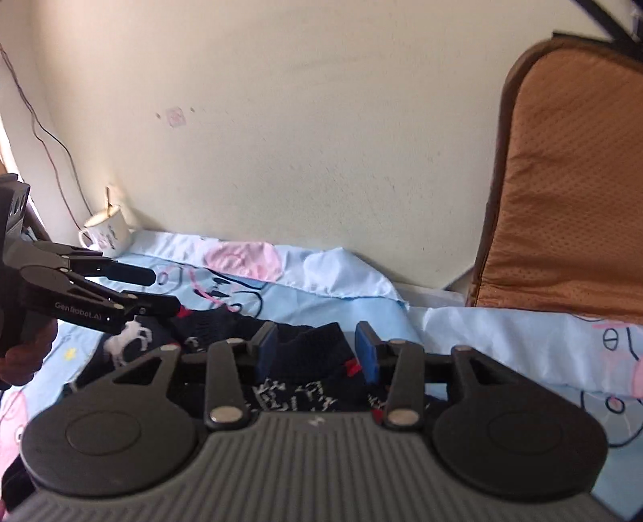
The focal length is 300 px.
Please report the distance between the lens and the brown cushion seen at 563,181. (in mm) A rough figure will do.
about 159 millimeters
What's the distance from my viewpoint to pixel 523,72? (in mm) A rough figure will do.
about 137 millimeters
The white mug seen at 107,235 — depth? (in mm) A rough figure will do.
about 472 millimeters
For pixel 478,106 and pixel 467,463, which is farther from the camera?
pixel 478,106
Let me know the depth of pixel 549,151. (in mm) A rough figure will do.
about 154 millimeters
